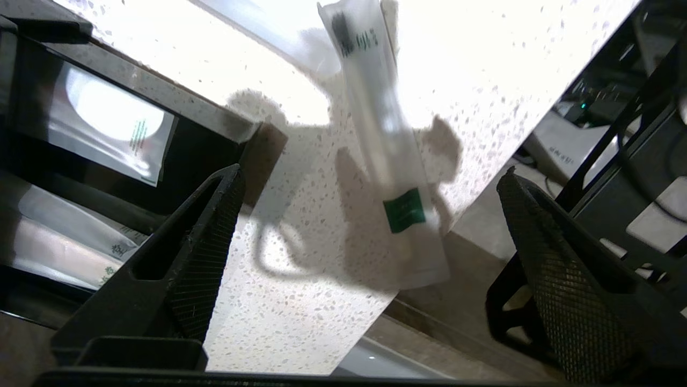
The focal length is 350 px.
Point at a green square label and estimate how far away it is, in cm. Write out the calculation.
Location: (403, 211)
Endpoints: (386, 216), (422, 205)
Span in pixels = sqrt((422 - 386)^2 + (216 - 205)^2) = 38 px
True span: about 2.7 cm
Distance from the camera = focal length * true span / span in pixels = 350 * 2.7 / 38 = 24.9 cm
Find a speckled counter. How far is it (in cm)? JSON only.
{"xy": [300, 300], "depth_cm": 30.0}
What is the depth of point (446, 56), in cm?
21.5
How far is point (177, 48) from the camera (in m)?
0.219
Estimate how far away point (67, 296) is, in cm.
28.8
